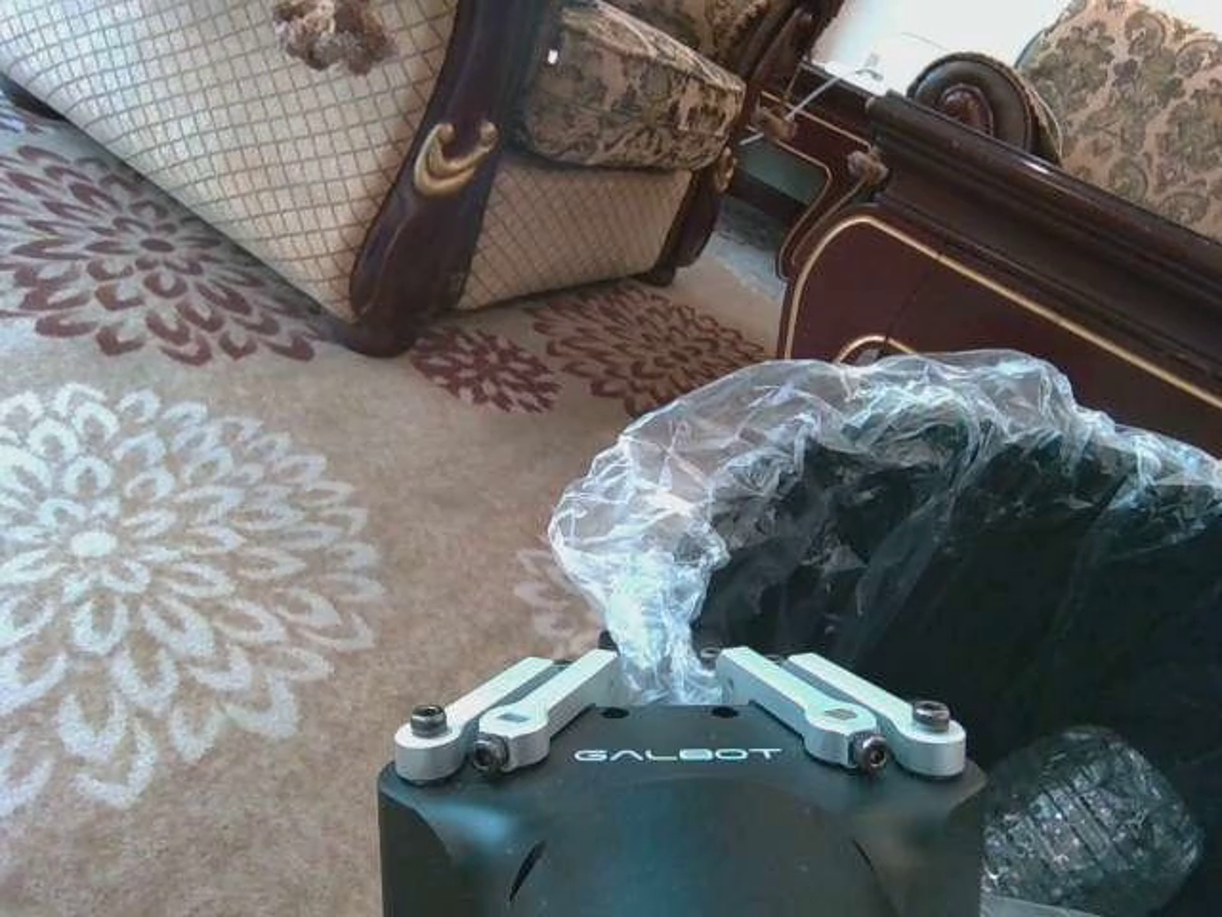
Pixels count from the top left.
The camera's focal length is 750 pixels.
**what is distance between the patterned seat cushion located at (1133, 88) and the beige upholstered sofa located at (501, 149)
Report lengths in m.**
1.987

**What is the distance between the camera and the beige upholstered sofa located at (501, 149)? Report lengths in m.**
0.918

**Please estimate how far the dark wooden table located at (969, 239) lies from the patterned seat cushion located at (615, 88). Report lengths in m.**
0.509

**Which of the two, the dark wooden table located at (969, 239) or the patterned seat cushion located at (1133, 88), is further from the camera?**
patterned seat cushion

